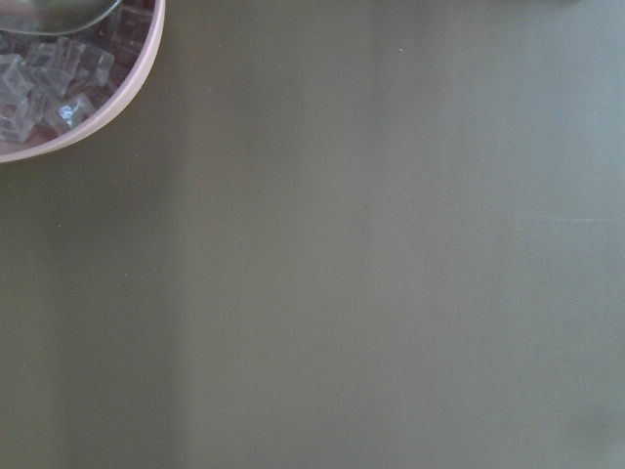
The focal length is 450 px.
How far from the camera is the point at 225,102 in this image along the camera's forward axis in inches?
13.26

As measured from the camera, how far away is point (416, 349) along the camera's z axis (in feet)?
1.204

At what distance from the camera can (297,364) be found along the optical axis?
1.177ft

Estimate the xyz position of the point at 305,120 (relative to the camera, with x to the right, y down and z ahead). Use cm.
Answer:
(-0.7, -8.5, 34.3)

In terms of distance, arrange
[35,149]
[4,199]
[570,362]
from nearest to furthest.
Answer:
[35,149]
[4,199]
[570,362]

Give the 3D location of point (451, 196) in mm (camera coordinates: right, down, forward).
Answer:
(110, -29, 359)

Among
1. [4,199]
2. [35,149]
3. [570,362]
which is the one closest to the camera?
[35,149]

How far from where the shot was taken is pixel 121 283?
0.341 m

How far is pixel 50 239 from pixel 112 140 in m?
0.087

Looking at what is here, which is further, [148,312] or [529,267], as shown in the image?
[529,267]

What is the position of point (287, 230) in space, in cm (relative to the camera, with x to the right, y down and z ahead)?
(-2.0, -0.2, 34.9)

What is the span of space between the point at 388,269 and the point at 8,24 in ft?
0.946

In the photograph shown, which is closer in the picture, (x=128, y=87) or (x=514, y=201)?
(x=128, y=87)

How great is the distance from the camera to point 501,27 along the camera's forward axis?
0.352 m

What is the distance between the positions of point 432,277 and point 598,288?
14.4 centimetres

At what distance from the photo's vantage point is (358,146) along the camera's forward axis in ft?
1.145

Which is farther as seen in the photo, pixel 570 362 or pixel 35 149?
pixel 570 362

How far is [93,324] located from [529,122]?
14.74 inches

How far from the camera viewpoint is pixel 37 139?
288mm

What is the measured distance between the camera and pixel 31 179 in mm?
328

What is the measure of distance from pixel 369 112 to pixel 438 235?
111mm

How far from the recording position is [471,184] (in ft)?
1.181

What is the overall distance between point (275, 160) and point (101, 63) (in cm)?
13.2
